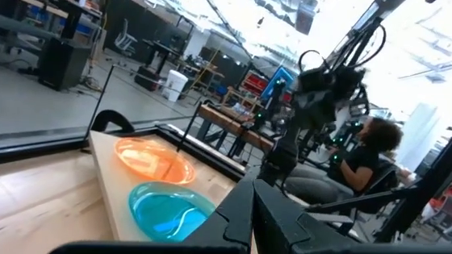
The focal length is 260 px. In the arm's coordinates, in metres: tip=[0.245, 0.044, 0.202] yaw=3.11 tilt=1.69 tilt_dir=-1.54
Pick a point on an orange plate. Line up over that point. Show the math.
Orange plate: at (156, 162)
Going straight down, the gripper lands: below the picture
Gap right in the picture ≈ -0.095 m
Gap up in the picture ≈ 0.393 m
Picture right, in the arm's axes = (cos(yaw), sin(yaw)) = (cos(3.11), sin(3.11)) = (-1.000, 0.032)
Picture up, in the arm's axes = (-sin(yaw), cos(yaw)) = (-0.032, -1.000)
Move = gap right · picture right + gap up · picture up = -0.095 · (-1.000, 0.032) + 0.393 · (-0.032, -1.000) = (0.082, -0.396) m
New position = tip + move = (0.245, 0.044) + (0.082, -0.396) = (0.327, -0.352) m
Distance to move = √(0.082² + (-0.396)²) = 0.404 m
Lined up to begin with (within 0.02 m)? 0.404 ≥ 0.02, so no
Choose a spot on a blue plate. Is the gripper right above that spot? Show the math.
Blue plate: at (170, 210)
Going straight down, the gripper lands: below the picture
Gap right in the picture ≈ -0.028 m
Gap up in the picture ≈ 0.255 m
Picture right, in the arm's axes = (cos(yaw), sin(yaw)) = (cos(3.11), sin(3.11)) = (-1.000, 0.032)
Picture up, in the arm's axes = (-sin(yaw), cos(yaw)) = (-0.032, -1.000)
Move = gap right · picture right + gap up · picture up = -0.028 · (-1.000, 0.032) + 0.255 · (-0.032, -1.000) = (0.020, -0.256) m
New position = tip + move = (0.245, 0.044) + (0.020, -0.256) = (0.265, -0.212) m
Distance to move = √(0.020² + (-0.256)²) = 0.257 m
Lined up (within 0.02 m)? 0.257 ≥ 0.02, so no
